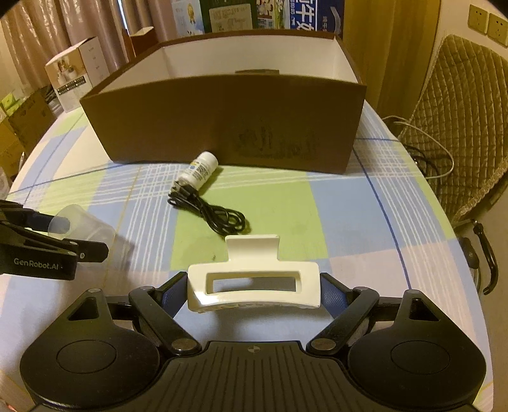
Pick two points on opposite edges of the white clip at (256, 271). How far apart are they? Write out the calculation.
Real size: about 7.7 cm
Edges: (188, 274), (319, 270)
Apparent size = sqrt((319 - 188)^2 + (274 - 270)^2) = 131 px
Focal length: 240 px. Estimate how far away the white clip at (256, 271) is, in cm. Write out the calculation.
Depth = focal length * real size / apparent size = 240 * 7.7 / 131 = 14.1 cm
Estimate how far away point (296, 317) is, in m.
0.178
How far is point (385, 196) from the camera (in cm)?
24.2
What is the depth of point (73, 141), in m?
0.386
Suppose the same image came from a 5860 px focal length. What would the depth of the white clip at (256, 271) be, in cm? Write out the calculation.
Depth = focal length * real size / apparent size = 5860 * 7.7 / 131 = 344.4 cm
